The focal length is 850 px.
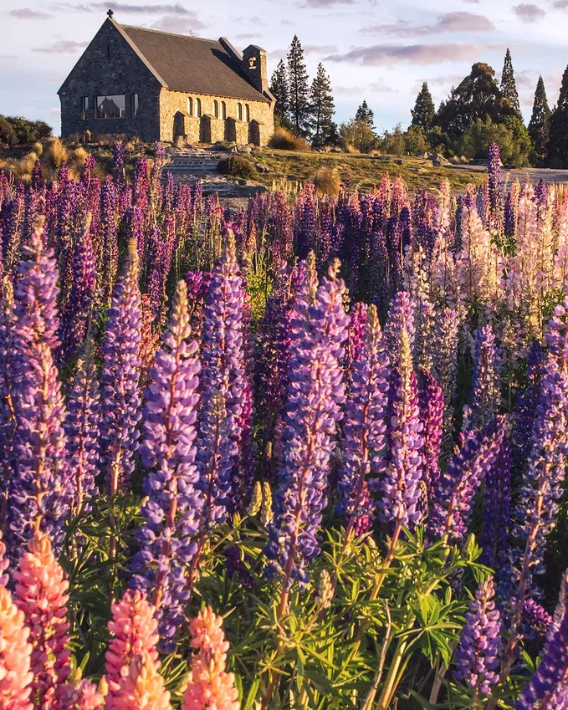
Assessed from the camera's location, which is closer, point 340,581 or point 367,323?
point 340,581

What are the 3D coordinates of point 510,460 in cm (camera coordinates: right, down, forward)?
(120, 55, 458)

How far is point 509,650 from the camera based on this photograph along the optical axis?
309 centimetres

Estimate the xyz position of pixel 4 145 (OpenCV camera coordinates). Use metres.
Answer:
(-13.40, -10.02, 40.33)

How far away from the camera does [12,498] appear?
3082mm

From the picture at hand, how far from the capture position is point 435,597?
11.2 ft

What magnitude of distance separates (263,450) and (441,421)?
38.9 inches

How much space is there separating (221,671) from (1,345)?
3.02 metres

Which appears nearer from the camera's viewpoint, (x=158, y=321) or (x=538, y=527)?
(x=538, y=527)

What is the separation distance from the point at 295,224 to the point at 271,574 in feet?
32.0

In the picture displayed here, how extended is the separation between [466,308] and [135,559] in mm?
5440

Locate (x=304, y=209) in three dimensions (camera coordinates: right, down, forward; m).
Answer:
(0.30, -2.20, 12.77)

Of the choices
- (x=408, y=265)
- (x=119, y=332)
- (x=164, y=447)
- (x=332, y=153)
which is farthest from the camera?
(x=332, y=153)

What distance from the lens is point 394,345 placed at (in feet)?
15.4

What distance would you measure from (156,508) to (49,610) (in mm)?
965

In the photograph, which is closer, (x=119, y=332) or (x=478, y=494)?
(x=119, y=332)

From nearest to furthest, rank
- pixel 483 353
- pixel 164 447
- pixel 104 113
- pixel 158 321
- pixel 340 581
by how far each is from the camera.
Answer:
pixel 164 447 < pixel 340 581 < pixel 483 353 < pixel 158 321 < pixel 104 113

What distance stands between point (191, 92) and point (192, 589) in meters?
56.2

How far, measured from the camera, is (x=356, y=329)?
4.89m

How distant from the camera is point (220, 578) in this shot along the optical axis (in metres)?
3.47

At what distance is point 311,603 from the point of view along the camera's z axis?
129 inches

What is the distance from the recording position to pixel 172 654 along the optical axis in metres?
2.74

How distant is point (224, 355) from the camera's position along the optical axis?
3712mm
